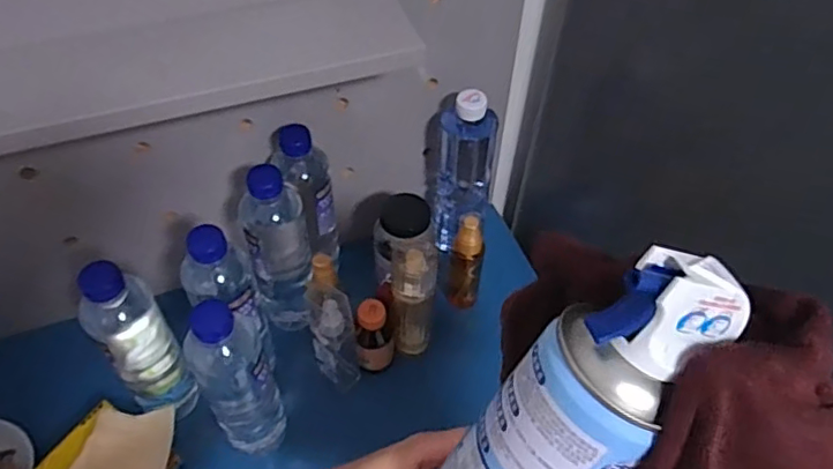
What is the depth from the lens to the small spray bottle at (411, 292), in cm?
67.1
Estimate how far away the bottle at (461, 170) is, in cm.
74.4
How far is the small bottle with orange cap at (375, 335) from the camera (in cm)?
69.3
